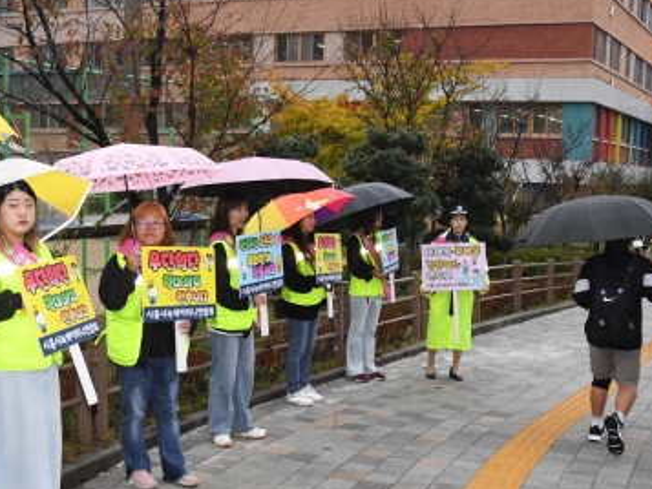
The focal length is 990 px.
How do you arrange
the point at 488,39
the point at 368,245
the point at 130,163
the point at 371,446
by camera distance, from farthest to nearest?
the point at 488,39, the point at 368,245, the point at 371,446, the point at 130,163

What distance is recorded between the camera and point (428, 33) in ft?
89.3

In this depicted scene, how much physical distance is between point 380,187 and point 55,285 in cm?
533

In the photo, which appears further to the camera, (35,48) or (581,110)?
(581,110)

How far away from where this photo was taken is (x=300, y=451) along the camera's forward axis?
22.8 ft

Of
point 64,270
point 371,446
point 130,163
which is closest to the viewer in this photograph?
point 64,270

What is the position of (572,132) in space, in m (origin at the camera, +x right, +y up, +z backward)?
(9.99, 4.55, -41.21)

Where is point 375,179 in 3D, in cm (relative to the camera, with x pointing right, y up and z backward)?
(77, 101, -1565)

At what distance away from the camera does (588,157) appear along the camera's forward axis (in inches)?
1586

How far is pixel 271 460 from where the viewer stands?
666 cm

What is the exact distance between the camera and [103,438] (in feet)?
21.6

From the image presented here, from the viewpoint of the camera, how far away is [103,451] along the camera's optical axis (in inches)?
247

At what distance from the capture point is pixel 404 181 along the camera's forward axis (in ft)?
51.6

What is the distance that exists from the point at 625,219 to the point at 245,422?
3.06 meters

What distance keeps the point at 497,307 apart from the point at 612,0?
3265 centimetres

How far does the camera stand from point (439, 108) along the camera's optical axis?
21.1 m

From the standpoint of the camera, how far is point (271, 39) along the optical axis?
142ft

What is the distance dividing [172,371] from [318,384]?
13.0 feet

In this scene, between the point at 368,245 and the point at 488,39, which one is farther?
the point at 488,39

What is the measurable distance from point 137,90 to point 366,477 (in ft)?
14.2

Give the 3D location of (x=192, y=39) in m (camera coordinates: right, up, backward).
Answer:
(-1.20, 1.84, -8.91)

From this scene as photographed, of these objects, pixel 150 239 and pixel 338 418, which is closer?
pixel 150 239

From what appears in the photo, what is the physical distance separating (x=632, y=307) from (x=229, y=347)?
2.96 m
